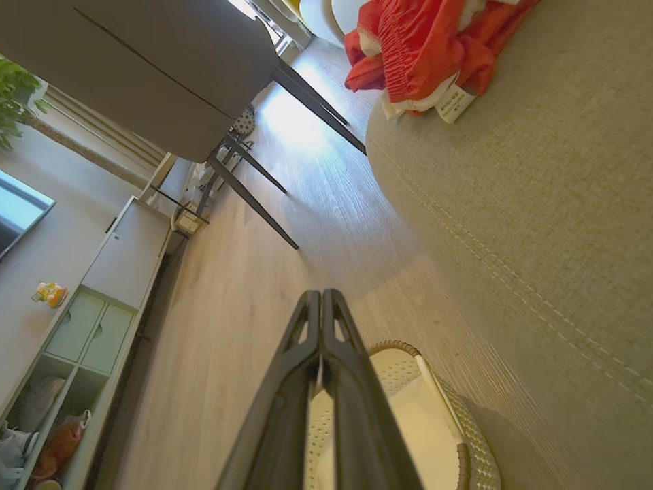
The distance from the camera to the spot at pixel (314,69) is 2528 millimetres.
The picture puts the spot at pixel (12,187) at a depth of 2151 millimetres.
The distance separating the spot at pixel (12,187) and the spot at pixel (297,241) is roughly 2268 millimetres.
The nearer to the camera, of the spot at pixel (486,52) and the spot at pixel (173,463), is the spot at pixel (486,52).
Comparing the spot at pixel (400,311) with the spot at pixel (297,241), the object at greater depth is the spot at pixel (297,241).
